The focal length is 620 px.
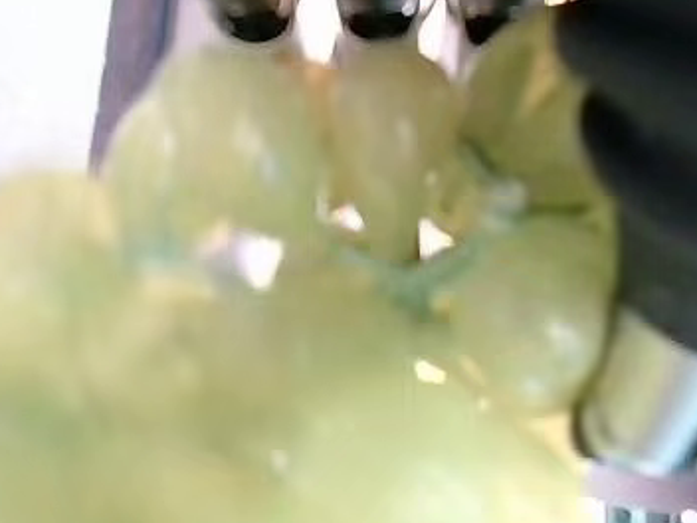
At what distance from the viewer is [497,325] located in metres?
0.070

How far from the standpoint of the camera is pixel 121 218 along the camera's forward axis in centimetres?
8.3

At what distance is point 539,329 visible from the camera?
68 mm

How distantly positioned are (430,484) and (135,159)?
2.15 inches

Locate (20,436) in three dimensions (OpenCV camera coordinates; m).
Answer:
(-0.039, 0.022, 0.080)

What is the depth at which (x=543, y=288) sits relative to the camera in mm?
69

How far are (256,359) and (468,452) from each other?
0.028m

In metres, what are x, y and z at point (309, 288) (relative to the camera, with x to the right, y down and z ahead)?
(-0.005, 0.003, 0.078)

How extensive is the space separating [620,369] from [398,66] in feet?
0.154

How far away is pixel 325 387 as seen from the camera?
0.075m

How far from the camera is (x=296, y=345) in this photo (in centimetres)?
7.6

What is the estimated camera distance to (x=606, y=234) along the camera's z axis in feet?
0.224

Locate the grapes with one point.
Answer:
(240, 413)

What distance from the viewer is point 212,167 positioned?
8.0 cm
